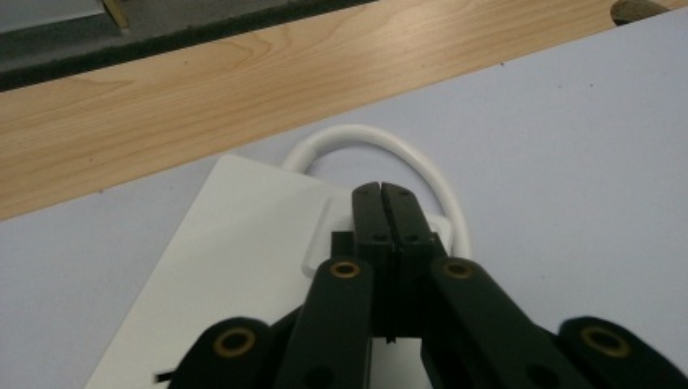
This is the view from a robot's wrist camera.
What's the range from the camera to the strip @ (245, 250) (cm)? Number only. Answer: 11.0
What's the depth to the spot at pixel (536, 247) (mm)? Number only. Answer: 142
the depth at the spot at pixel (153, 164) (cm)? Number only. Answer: 17.6
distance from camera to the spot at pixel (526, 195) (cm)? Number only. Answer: 15.2
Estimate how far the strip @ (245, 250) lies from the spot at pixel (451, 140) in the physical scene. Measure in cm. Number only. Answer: 10.6
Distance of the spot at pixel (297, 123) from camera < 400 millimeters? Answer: Yep.
